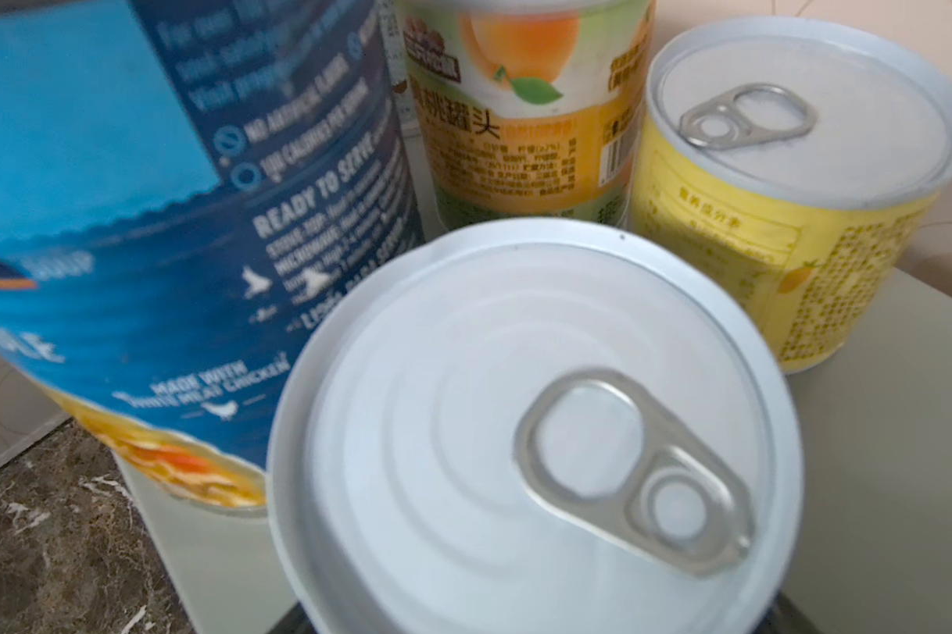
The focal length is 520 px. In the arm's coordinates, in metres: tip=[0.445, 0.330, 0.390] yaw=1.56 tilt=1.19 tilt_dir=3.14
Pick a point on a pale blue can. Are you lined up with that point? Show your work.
Pale blue can: at (538, 477)
Spot straight below the gripper: (535, 605)
Error right in the picture ≈ 0.001 m
Error up in the picture ≈ 0.005 m
Picture right, in the arm's axes = (cos(yaw), sin(yaw)) = (cos(1.56), sin(1.56)) = (0.011, 1.000)
Picture up, in the arm's axes = (-sin(yaw), cos(yaw)) = (-1.000, 0.011)
Move = error right × picture right + error up × picture up = 0.001 × (0.011, 1.000) + 0.005 × (-1.000, 0.011) = (-0.005, 0.001) m
New position = tip + move = (0.445, 0.330) + (-0.005, 0.001) = (0.440, 0.331) m
Distance to move = √((-0.005)² + 0.001²) = 0.005 m
Lined up (within 0.02 m)? 0.005 < 0.02, so yes
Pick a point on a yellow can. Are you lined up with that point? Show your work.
Yellow can: at (789, 192)
Spot straight below the gripper: (535, 605)
Error right in the picture ≈ 0.052 m
Error up in the picture ≈ 0.062 m
Picture right, in the arm's axes = (cos(yaw), sin(yaw)) = (cos(1.56), sin(1.56)) = (0.011, 1.000)
Picture up, in the arm's axes = (-sin(yaw), cos(yaw)) = (-1.000, 0.011)
Move = error right × picture right + error up × picture up = 0.052 × (0.011, 1.000) + 0.062 × (-1.000, 0.011) = (-0.061, 0.053) m
New position = tip + move = (0.445, 0.330) + (-0.061, 0.053) = (0.384, 0.383) m
Distance to move = √((-0.061)² + 0.053²) = 0.081 m
Lined up (within 0.02 m)? 0.081 ≥ 0.02, so no
